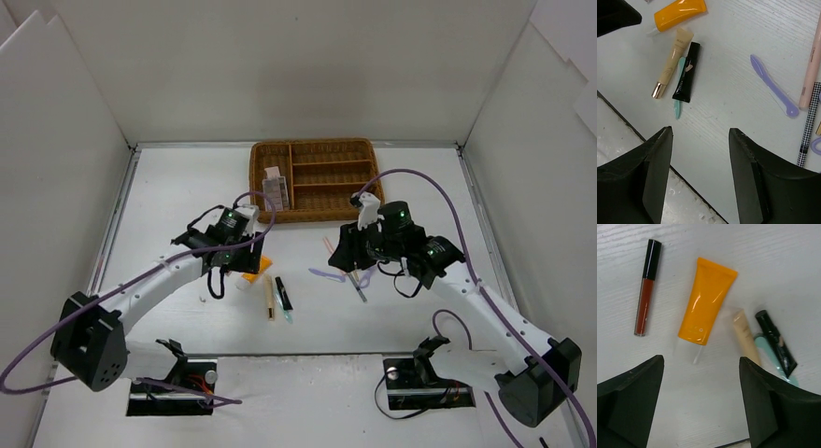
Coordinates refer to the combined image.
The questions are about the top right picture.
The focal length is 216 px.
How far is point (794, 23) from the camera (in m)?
0.289
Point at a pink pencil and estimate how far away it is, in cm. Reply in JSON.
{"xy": [815, 55], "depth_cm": 27.0}
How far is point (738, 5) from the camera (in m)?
0.322
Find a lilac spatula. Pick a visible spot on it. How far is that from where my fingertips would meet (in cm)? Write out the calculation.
Where the fingertips would meet: pixel (699, 131), depth: about 14.9 cm
Lilac spatula: pixel (772, 86), depth: about 30.0 cm
Ahead = object depth - fingertip depth = 30.0 - 14.9 = 15.1 cm
Right of the fingertips: about 10.2 cm
Down from the fingertips: about -4.2 cm
Straight-line distance = sqrt(ahead^2 + right^2 + down^2) = sqrt(15.1^2 + 10.2^2 + (-4.2)^2) = 18.7 cm
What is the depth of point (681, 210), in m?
0.369
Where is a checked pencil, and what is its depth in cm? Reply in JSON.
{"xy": [806, 125], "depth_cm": 27.9}
